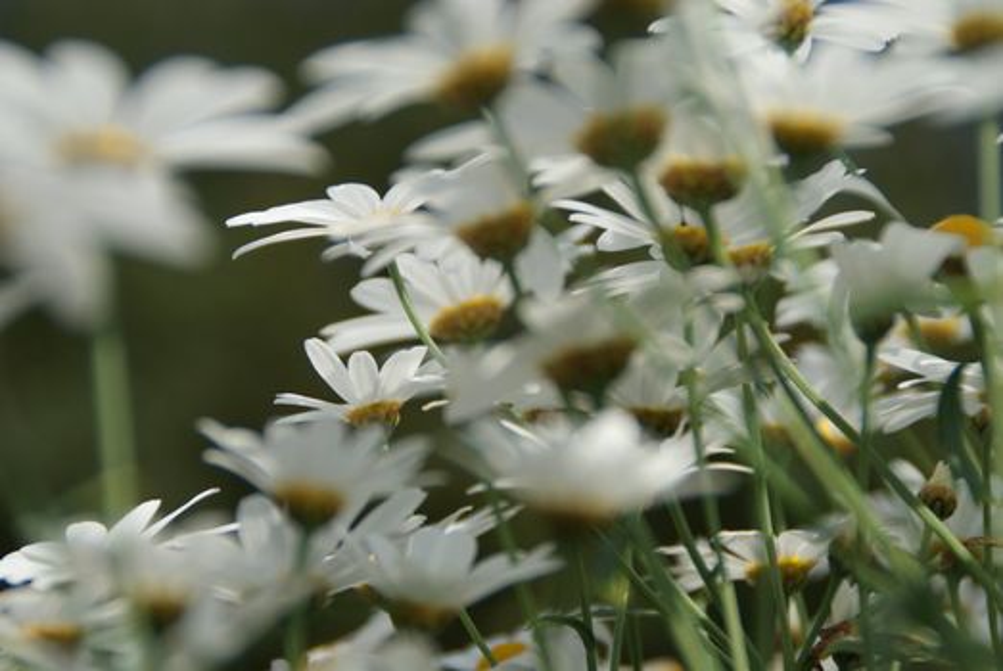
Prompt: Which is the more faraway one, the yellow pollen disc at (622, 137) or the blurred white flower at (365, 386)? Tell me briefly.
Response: The blurred white flower, by depth.

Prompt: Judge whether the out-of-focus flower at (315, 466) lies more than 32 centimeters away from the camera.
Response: yes

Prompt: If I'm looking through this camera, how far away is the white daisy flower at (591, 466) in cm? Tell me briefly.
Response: Close to 39.4 centimeters.

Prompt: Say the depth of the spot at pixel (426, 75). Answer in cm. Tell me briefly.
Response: Approximately 42.5 centimeters.

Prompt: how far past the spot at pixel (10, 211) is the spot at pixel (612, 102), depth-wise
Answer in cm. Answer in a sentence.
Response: The spot at pixel (612, 102) is 6.6 centimeters farther back.

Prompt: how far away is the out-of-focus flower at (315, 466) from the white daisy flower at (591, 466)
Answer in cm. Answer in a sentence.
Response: That's roughly 4.7 centimeters.

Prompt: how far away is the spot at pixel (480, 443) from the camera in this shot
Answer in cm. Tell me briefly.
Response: Around 42.9 centimeters.

